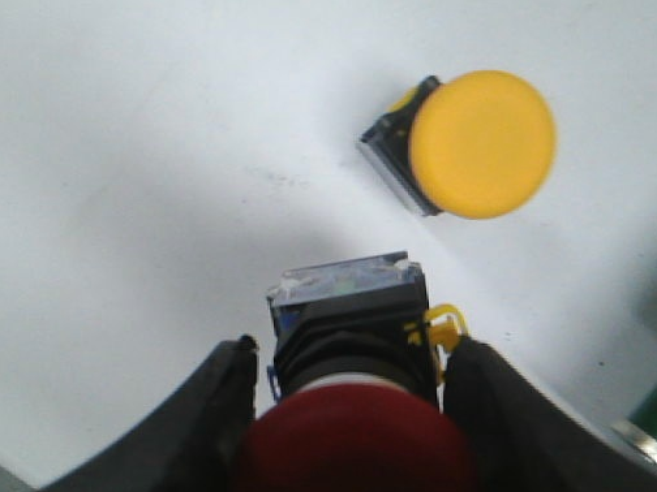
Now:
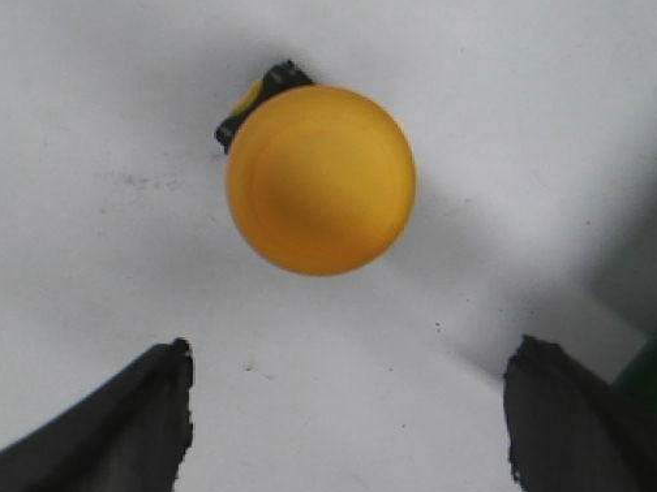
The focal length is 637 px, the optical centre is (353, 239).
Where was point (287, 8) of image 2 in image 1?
[416, 51]
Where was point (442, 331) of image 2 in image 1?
[512, 339]
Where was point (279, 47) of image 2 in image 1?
[406, 81]
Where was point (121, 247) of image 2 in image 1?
[253, 234]
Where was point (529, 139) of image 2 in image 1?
[598, 178]
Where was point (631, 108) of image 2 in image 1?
out of view
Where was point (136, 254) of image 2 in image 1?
[264, 241]
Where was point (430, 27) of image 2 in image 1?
[526, 78]
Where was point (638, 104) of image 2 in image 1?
out of view
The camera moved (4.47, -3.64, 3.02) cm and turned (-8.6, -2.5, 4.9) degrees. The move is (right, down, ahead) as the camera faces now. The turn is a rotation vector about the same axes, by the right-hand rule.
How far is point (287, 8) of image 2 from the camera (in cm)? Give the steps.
Match in image 1: (416, 51)
Lens distortion: small
Corrected for the turn = (416, 51) rotated by (8.6, 2.5, -4.9) degrees = (427, -66)
Disparity in x = 427 - 287 = 140 px
Pixels from centre = 427 - 353 = 74 px
Depth = (focal length · move right - pixels from centre · move ahead) / disparity = (637 · 4.47 - 74 · 3.02) / 140 = (2847.39 - 223.48) / 140 = 2623.91 / 140 = 18.7 cm
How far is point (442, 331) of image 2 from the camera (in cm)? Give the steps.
Match in image 1: (512, 339)
Lens distortion: small
Corrected for the turn = (512, 339) rotated by (8.6, 2.5, -4.9) degrees = (544, 228)
Disparity in y = 228 - 331 = -103 px
Pixels from centre = 228 - 239 = -11 px
Depth = (focal length · move down - pixels from centre · move ahead) / disparity = (637 · (-3.64) - (-11) · 3.02) / (-103) = (-2318.68 - (-33.22)) / (-103) = -2285.46 / (-103) = 22.2 cm
